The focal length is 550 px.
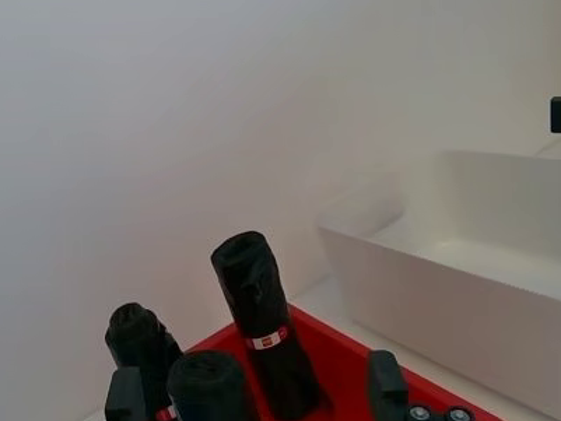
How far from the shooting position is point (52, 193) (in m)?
0.467

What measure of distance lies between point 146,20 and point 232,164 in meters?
0.164

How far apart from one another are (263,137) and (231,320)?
20.2 centimetres

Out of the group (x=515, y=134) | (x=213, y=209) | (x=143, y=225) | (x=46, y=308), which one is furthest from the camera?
(x=515, y=134)

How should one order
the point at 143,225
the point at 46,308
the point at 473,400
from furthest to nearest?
the point at 143,225 → the point at 46,308 → the point at 473,400

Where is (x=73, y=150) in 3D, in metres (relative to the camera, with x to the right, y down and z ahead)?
(-0.182, -0.053, 0.470)

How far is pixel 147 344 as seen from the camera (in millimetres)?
353

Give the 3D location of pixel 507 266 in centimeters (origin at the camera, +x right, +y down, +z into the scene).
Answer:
(23.1, 5.7, 58.7)

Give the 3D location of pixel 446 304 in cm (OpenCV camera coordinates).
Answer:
(12.5, 7.1, 43.0)

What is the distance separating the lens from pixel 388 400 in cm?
16.8

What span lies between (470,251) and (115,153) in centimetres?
39.5

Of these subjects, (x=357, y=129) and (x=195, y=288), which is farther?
(x=357, y=129)

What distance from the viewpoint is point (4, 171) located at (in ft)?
1.447

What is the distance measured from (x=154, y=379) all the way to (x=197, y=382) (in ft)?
0.321

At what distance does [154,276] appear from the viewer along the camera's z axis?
53.9 cm

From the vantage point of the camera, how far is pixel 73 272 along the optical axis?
0.492m

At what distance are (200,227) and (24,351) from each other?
0.659ft

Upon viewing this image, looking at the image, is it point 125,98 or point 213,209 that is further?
point 213,209

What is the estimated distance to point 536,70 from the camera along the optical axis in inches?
31.82

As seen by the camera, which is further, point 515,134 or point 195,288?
point 515,134

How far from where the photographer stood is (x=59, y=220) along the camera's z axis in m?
0.475

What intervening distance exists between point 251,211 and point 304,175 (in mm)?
76

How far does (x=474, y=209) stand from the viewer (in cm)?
62.0
